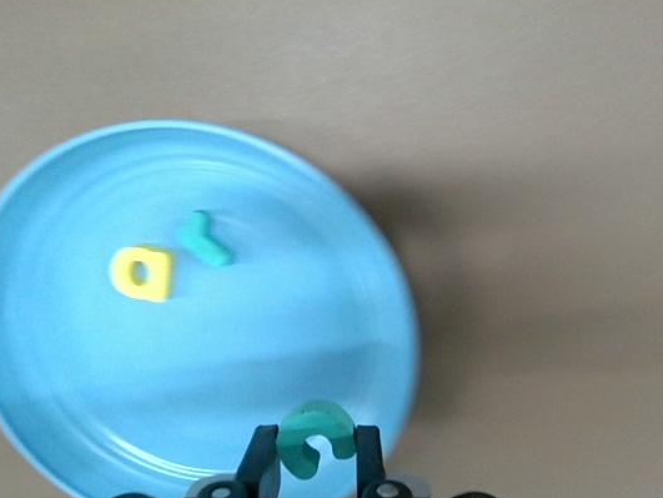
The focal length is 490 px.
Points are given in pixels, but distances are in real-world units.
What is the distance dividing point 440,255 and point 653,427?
0.459 ft

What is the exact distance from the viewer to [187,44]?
20.4 cm

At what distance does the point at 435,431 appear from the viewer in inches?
9.33

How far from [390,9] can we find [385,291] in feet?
0.373

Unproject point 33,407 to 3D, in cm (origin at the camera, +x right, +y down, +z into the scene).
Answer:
(-14.2, 7.5, 22.9)

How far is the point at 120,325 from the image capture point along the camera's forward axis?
0.229 metres

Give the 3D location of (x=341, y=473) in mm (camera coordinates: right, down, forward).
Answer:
(5, 106, 222)

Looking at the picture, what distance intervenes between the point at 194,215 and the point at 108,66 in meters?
0.071

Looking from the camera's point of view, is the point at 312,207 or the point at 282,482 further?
the point at 282,482

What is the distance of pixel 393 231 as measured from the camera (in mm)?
215

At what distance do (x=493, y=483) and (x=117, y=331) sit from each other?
0.665 ft

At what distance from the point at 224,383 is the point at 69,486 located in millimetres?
89

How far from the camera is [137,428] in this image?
23.9 centimetres

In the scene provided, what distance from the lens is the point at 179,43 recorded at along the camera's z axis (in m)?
0.205

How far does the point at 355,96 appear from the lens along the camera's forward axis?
20.4cm

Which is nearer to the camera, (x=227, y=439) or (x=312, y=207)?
(x=312, y=207)

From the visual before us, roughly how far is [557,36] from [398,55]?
6.3cm

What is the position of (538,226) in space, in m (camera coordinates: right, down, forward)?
(0.091, -0.010, 0.211)

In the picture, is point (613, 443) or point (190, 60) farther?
point (613, 443)

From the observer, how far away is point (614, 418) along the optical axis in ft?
0.752

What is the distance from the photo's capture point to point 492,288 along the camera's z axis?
219 mm
